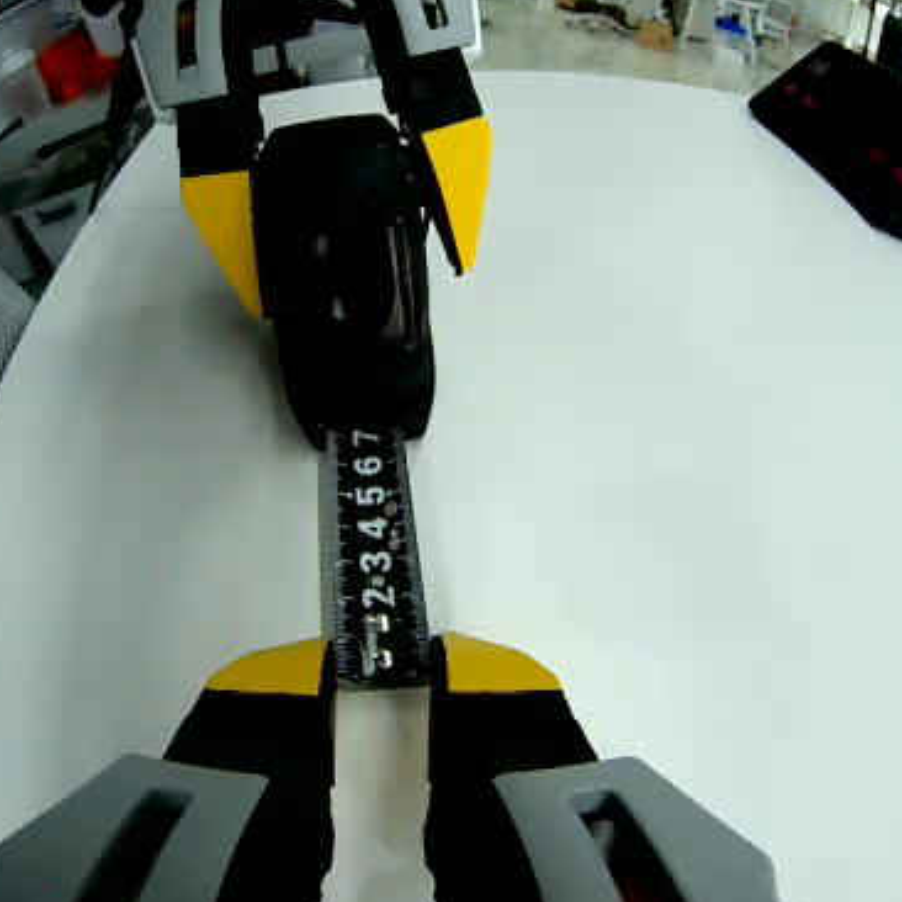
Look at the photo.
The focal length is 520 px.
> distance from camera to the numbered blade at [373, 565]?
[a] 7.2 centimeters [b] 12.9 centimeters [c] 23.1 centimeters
b
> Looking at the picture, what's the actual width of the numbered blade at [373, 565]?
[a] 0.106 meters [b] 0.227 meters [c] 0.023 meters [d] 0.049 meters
c
